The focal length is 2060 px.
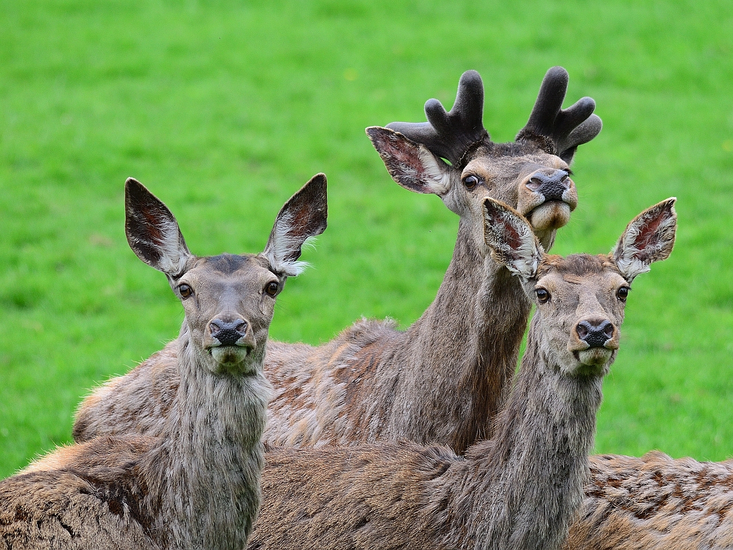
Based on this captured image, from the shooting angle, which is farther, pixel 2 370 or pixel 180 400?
pixel 2 370

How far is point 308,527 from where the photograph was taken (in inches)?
478

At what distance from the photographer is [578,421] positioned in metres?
11.1

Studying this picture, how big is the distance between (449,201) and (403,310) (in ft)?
27.0

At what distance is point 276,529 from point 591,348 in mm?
2682

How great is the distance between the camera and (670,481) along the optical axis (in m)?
12.7

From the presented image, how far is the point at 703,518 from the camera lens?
39.2 feet

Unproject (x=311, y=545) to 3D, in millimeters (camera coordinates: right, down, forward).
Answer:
(-323, 1579, 12016)

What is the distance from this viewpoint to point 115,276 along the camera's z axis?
2422 cm

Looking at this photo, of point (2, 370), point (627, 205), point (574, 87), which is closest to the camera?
point (2, 370)

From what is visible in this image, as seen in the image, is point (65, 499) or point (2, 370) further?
point (2, 370)

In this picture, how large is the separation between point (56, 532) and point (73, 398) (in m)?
9.01

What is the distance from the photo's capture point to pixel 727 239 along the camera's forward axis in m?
25.2

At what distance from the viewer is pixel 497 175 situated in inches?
535

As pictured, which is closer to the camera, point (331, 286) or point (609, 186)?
point (331, 286)

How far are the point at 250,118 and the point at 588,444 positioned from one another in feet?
68.2

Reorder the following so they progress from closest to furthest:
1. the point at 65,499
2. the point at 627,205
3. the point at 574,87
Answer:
the point at 65,499, the point at 627,205, the point at 574,87

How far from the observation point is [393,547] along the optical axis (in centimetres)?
1173

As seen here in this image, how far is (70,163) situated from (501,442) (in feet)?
59.0

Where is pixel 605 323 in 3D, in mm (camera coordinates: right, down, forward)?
(1219, 250, 10523)

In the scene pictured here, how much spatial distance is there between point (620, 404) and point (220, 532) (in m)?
8.93

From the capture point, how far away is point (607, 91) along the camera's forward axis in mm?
32750

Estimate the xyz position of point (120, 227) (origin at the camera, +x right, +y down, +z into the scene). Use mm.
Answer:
(-3160, -614, 26453)
